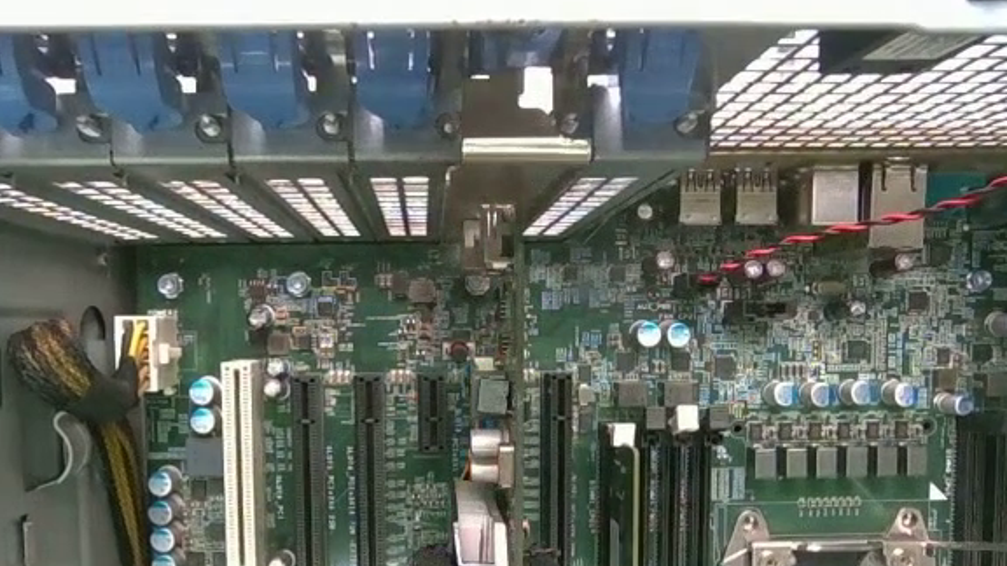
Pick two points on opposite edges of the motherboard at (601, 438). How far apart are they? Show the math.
Actual size ≈ 28.9 cm
Opposite edges: (146, 408), (993, 464)
Size in the image = sqrt((993 - 146)^2 + (464 - 408)^2) = 849 px
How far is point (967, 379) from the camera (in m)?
0.235
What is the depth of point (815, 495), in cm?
23.5
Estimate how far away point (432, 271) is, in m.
0.228
